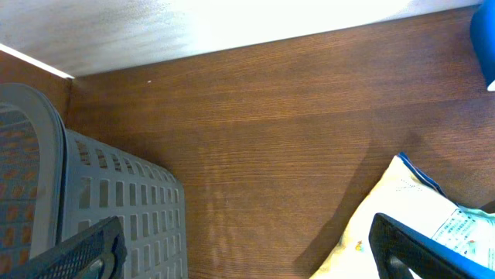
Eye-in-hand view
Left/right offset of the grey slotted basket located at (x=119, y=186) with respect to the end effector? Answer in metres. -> I'd say 0.146 m left.
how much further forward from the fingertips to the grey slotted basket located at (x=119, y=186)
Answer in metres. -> 0.160 m or so.
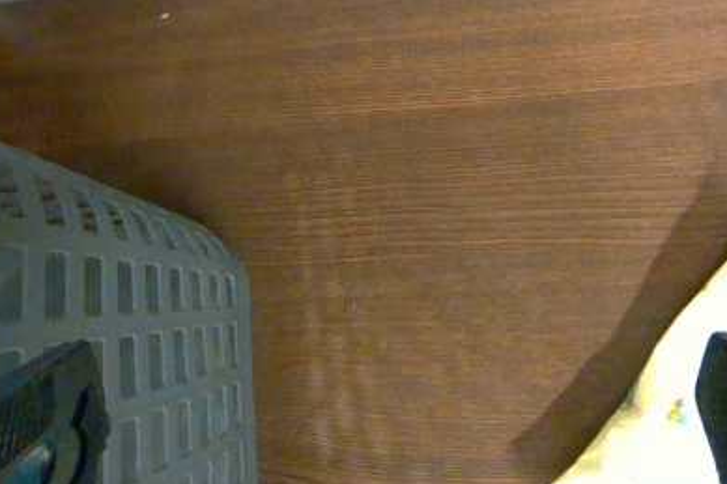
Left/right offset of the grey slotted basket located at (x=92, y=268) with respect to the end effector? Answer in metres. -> I'd say 0.150 m left.
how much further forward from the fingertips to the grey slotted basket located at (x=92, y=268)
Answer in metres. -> 0.167 m or so.
